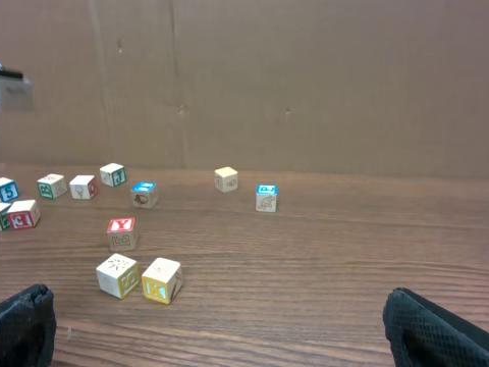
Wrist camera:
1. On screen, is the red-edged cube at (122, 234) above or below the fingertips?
above
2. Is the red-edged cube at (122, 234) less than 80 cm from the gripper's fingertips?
yes
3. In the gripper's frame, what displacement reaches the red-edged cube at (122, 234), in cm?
left: 13.0, down: 15.5, forward: 26.8
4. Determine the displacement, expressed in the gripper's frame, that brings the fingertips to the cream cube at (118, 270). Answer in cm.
left: 11.2, down: 15.0, forward: 19.5
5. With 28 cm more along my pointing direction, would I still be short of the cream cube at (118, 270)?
no
